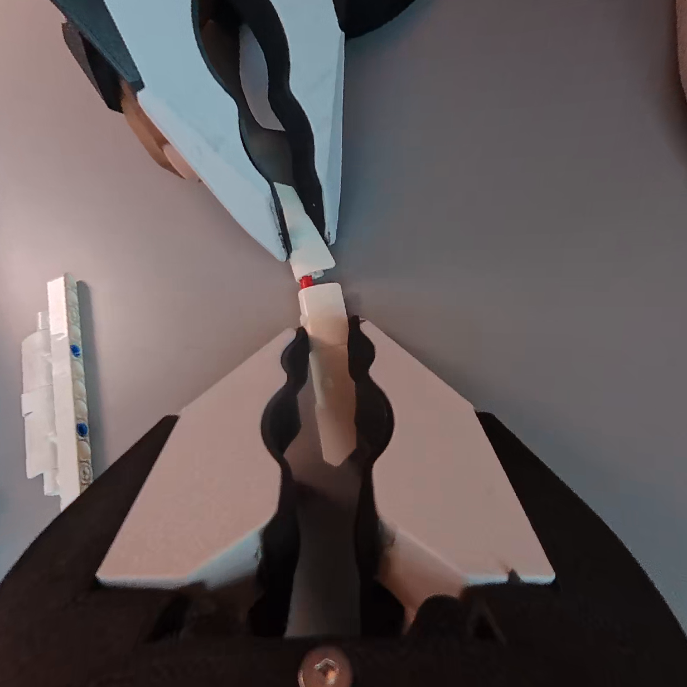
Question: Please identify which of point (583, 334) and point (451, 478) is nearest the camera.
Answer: point (451, 478)

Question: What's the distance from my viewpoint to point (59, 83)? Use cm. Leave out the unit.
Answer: 23.1

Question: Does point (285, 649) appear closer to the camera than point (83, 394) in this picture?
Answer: yes

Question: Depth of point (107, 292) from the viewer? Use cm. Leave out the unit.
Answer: 18.3

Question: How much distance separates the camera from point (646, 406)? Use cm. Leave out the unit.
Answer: 13.1

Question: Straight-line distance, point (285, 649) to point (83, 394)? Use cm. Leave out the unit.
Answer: 15.0

